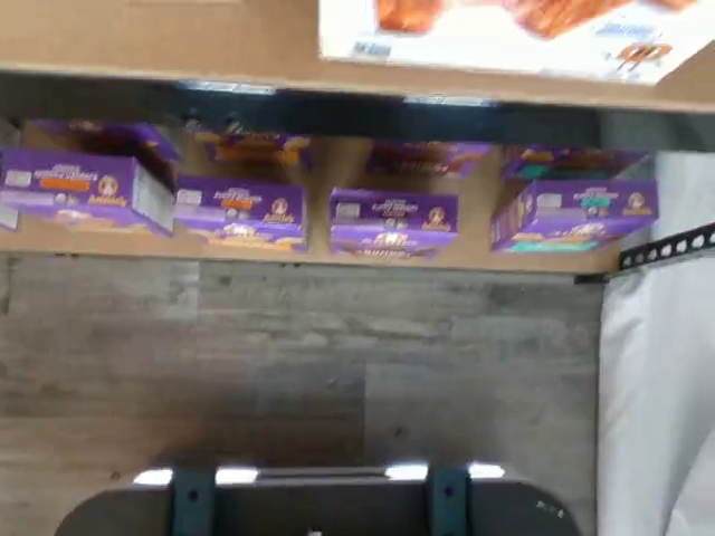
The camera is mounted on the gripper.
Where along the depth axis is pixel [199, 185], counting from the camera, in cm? Roughly 72.4 centimeters.
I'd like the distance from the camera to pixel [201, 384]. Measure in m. It's 0.979 meters away.
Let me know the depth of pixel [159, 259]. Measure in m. Roughly 0.990 meters.
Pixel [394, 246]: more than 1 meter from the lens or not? Nope.
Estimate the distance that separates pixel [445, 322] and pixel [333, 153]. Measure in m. About 0.299 meters, straight-line.
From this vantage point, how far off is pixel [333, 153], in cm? Somewhere near 94.5 centimeters.
